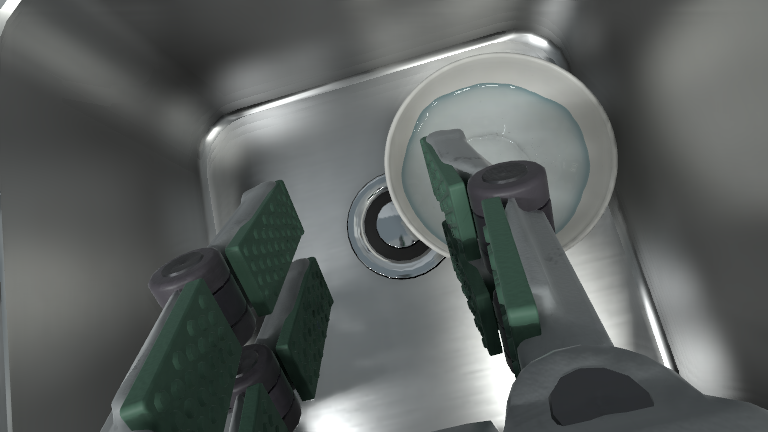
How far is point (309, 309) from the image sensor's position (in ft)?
0.42

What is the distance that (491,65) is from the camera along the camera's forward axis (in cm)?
29.9

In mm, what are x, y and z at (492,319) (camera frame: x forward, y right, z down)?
(106, 27, 26)

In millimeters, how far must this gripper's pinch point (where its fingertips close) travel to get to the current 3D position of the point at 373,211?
226

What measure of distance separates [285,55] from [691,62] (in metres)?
0.27

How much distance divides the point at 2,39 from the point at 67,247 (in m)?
0.12

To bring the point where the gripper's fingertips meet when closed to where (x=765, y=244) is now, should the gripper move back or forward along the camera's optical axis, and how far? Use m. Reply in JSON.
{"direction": "forward", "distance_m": 0.073}

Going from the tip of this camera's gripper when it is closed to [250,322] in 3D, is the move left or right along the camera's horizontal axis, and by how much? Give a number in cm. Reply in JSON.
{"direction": "left", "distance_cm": 2.8}

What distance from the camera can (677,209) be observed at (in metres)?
0.26

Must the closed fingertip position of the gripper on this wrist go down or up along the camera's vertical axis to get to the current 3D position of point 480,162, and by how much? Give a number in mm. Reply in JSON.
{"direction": "up", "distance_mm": 23}

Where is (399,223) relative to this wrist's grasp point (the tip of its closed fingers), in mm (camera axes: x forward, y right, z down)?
(217, 16, -4)

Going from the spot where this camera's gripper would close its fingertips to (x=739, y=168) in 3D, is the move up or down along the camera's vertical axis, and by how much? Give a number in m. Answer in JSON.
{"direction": "up", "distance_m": 0.034}

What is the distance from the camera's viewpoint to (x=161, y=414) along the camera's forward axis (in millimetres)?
59

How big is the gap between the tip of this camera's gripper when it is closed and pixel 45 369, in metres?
0.19

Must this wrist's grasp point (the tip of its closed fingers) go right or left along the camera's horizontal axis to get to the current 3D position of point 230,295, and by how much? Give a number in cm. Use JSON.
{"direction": "left", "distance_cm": 3.1}

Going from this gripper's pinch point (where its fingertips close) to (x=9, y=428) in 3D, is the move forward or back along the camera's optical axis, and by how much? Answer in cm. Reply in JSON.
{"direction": "forward", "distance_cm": 5.7}

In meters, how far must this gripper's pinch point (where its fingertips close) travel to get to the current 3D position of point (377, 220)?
0.22

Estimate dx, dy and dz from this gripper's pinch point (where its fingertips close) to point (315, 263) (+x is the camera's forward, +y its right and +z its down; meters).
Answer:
(0.018, -0.021, 0.006)

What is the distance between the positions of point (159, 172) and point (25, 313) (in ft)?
0.49

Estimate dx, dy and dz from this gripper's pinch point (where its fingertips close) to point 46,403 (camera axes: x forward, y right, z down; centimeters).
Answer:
(7.5, -16.0, 8.0)
